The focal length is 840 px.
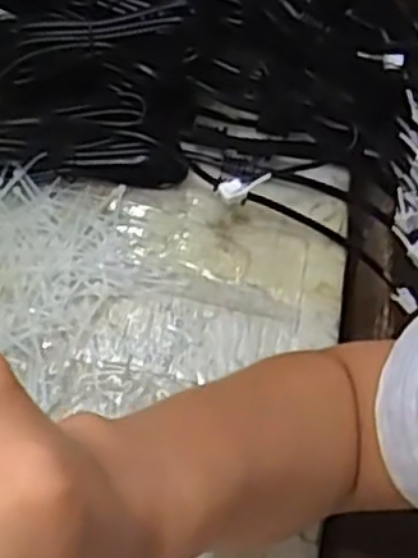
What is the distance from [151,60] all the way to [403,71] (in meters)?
0.198

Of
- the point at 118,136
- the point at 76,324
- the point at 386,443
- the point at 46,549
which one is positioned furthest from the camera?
the point at 118,136

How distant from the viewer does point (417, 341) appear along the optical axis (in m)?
0.381

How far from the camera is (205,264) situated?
1.738 feet

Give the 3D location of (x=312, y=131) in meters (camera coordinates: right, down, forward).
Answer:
(0.073, -0.105, 0.603)

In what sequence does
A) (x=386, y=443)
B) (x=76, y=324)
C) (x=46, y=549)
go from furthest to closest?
(x=76, y=324), (x=386, y=443), (x=46, y=549)

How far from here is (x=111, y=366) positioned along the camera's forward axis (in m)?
0.480

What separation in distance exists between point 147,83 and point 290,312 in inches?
6.84

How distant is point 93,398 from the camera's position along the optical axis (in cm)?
46.8

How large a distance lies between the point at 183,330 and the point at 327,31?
24.6cm

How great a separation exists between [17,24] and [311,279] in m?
0.252

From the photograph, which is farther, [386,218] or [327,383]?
[386,218]

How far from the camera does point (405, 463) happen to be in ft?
1.187

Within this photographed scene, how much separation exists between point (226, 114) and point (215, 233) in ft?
0.322

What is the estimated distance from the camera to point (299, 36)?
58.8 cm

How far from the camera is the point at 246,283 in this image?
0.527m

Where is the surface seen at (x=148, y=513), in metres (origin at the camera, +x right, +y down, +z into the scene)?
(-0.015, 0.058, 0.216)

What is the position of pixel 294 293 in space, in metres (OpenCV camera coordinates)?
(0.052, 0.008, 0.527)

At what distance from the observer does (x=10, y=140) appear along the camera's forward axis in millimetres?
539

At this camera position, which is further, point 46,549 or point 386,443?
point 386,443

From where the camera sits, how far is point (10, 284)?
1.616 feet

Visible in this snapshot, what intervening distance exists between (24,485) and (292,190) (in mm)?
452

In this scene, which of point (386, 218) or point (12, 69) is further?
point (386, 218)
